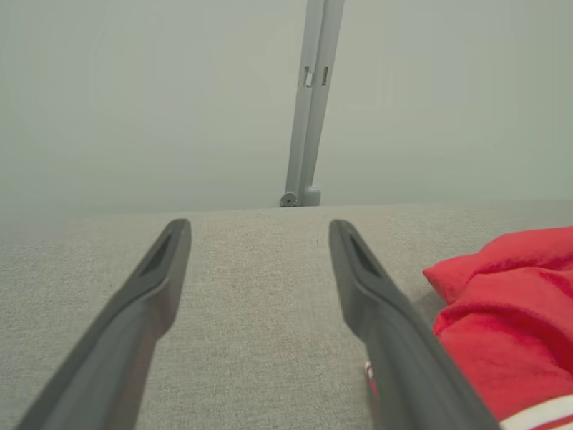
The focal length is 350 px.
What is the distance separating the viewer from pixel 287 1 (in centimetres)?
58.8

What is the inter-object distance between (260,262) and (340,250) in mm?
248

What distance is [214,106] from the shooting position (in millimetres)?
641

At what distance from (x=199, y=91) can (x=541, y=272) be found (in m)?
0.56

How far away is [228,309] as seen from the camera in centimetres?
28.3

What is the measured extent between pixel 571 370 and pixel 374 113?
60.8 centimetres

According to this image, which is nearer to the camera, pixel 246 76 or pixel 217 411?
pixel 217 411

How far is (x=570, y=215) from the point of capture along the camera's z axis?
0.55 m

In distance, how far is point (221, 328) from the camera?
26.7cm

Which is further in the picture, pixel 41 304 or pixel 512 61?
pixel 512 61

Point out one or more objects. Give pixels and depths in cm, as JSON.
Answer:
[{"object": "garment", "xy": [563, 315], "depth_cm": 24.1}]

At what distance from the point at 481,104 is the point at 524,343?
0.71 meters

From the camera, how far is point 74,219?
0.38 metres

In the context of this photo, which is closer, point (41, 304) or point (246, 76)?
point (41, 304)

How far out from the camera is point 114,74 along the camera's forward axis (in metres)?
0.57

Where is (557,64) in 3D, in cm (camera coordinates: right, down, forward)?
(59.0, -33.0, 79.5)

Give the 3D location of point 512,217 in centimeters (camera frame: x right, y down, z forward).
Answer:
(31.2, 0.4, 51.1)

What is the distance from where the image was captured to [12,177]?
1.974ft
